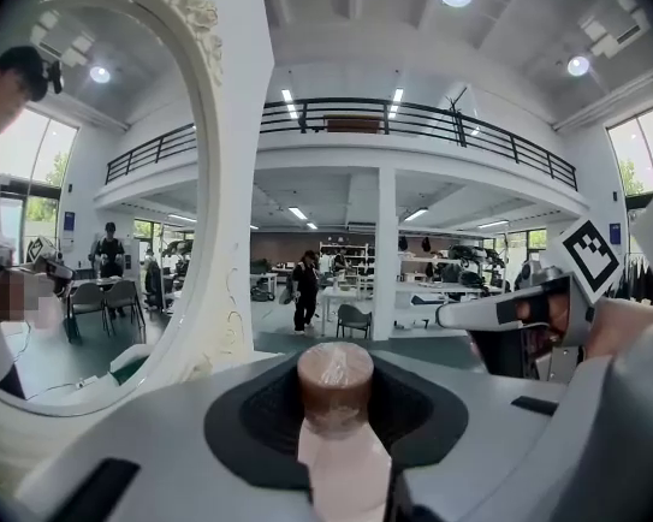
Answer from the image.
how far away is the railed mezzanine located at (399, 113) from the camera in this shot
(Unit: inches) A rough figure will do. 89 in
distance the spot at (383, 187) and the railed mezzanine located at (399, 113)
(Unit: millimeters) 1424 mm
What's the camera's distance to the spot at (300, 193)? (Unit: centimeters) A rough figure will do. 361 cm
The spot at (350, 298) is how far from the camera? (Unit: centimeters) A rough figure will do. 292 cm
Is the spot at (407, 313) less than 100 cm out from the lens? no
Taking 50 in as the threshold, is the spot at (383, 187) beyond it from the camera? yes
